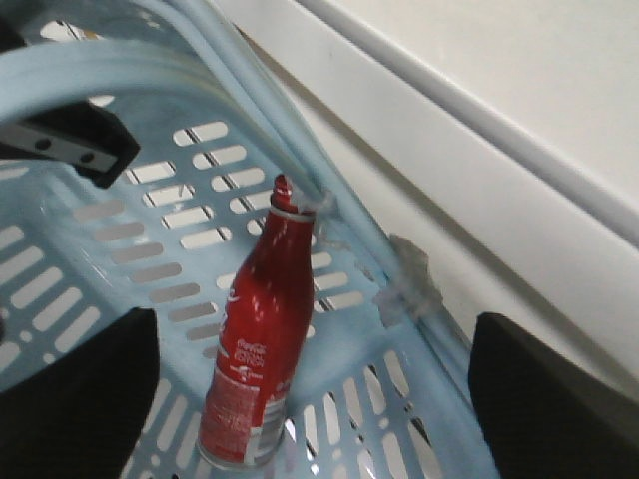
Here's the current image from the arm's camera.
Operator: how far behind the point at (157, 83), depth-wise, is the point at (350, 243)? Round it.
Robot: 6 cm
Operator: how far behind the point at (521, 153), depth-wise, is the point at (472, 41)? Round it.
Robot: 3 cm
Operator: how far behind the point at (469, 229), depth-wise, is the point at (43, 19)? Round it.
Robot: 4 cm
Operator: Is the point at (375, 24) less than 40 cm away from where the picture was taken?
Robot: Yes
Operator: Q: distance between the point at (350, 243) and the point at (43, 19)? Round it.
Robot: 16 cm
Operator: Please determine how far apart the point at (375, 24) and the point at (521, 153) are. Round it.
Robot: 8 cm
